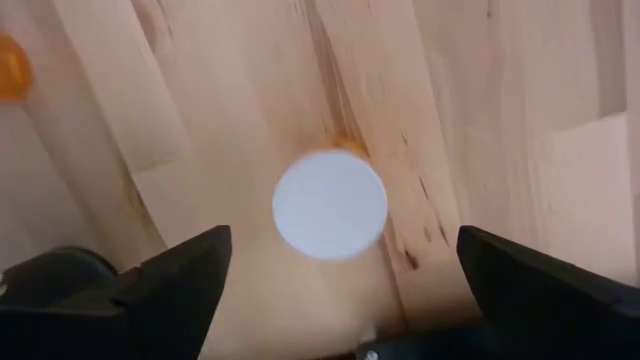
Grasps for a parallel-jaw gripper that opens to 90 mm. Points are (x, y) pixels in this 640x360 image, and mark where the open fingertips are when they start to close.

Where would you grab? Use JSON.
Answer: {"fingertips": [[260, 176], [401, 191]]}

